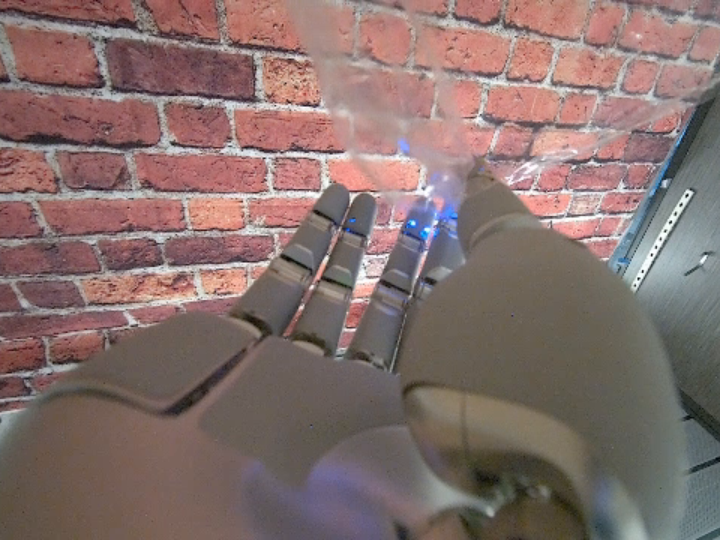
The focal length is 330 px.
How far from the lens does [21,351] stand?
0.683 m

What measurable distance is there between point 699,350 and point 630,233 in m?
0.676

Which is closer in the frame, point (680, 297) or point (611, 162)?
point (611, 162)

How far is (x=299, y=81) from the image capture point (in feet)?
1.781

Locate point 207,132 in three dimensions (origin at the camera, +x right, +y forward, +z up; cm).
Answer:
(-23.5, 55.5, 19.7)

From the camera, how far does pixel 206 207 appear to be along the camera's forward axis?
2.012 feet

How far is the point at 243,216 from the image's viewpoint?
63.6cm

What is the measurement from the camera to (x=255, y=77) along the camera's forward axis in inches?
20.88

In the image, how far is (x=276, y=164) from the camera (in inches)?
23.62

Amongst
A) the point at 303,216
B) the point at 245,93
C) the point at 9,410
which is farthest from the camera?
the point at 9,410

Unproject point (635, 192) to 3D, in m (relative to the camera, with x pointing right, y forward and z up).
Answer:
(0.756, 0.852, 0.196)

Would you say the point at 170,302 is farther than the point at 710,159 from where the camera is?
No

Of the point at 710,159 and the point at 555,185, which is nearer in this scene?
the point at 555,185

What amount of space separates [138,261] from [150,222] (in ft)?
0.261

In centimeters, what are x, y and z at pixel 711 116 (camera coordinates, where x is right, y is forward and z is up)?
(171.2, 148.5, 69.2)

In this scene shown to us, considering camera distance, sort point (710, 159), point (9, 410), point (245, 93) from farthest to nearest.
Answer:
point (710, 159) > point (9, 410) > point (245, 93)

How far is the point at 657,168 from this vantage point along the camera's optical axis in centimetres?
82.4

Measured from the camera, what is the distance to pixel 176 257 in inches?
25.61

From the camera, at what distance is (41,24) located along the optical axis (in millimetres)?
458

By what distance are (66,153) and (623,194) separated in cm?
117.4

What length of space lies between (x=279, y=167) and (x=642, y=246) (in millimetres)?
2149

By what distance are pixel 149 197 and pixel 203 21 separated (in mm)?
261

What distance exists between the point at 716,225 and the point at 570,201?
4.501ft
